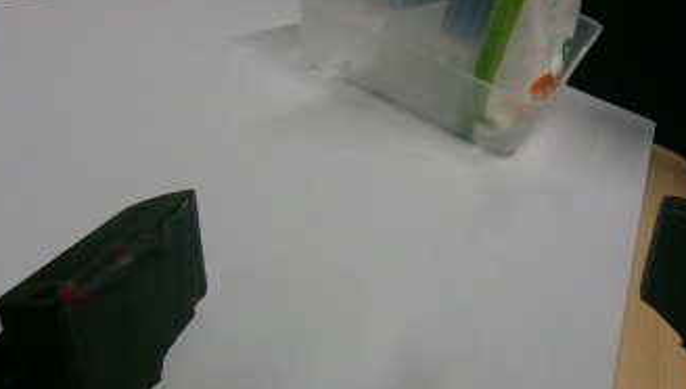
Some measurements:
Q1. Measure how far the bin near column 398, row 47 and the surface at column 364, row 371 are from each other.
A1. Estimated: 24.4 centimeters.

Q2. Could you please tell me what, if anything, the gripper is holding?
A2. The gripper is not holding anything.

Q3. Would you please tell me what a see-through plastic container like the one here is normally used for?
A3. It is normally used for storing and organising items.

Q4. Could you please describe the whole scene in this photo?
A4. A translucent plastic container with some packaged items inside sits on a white surface near the top of the view. Two dark gripper fingers reach in from the left and right edges. Part of a light wood-coloured surface shows at the right, with a dark area behind it.

